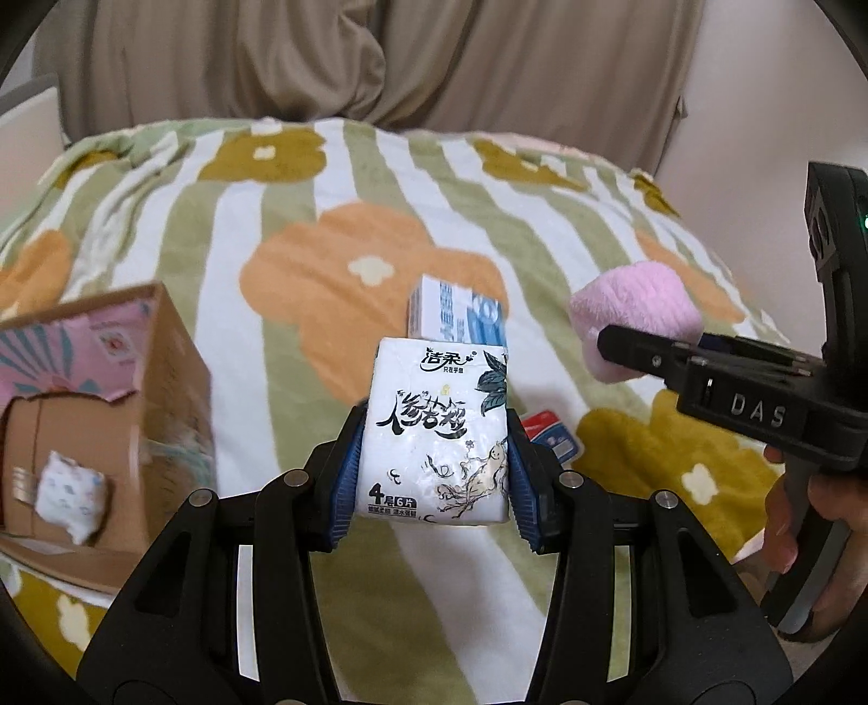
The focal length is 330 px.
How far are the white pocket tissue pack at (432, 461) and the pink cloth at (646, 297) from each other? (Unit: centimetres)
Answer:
Roughly 13.3 centimetres in a straight line.
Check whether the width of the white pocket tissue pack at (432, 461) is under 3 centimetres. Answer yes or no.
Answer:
no
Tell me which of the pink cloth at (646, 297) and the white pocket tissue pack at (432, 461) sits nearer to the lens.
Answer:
The closer one is the white pocket tissue pack.
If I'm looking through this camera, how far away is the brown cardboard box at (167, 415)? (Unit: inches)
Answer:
Close to 5.0 inches.
